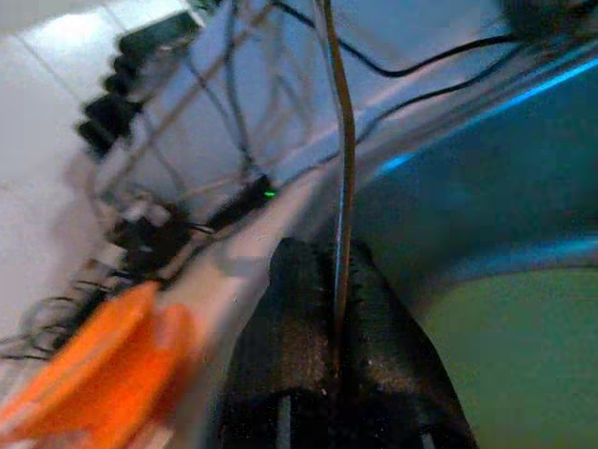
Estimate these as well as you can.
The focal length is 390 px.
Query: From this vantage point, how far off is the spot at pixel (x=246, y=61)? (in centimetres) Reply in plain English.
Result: Somewhere near 46.4 cm.
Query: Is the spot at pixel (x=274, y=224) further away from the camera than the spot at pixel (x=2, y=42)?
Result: No.
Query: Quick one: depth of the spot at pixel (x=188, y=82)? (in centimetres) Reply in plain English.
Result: 53.0 cm.
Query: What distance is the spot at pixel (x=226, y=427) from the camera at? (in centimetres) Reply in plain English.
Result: About 5.6 cm.
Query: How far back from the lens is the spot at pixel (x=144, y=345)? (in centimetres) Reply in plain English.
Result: It's roughly 34.2 cm from the lens.
